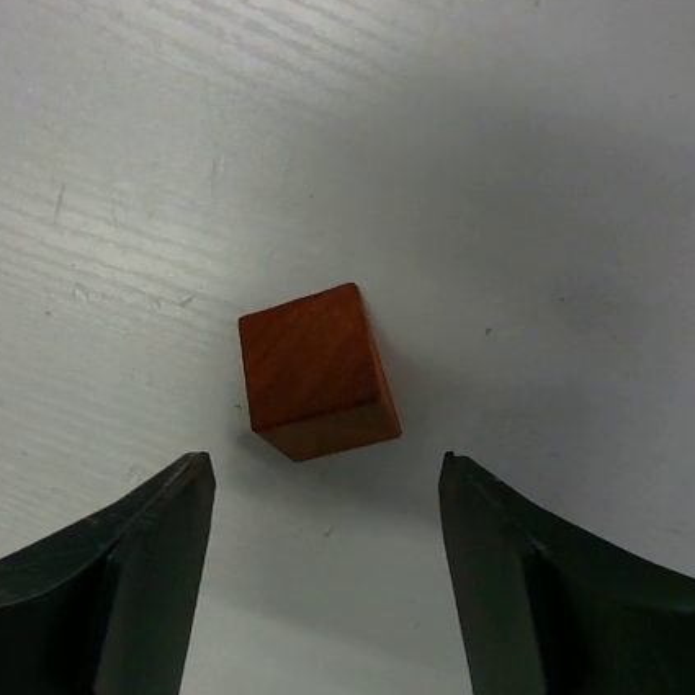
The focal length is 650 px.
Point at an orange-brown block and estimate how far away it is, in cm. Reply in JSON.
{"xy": [316, 381], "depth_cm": 14.0}
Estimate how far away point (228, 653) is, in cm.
19.3
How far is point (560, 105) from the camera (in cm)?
12.8
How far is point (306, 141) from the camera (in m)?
0.135
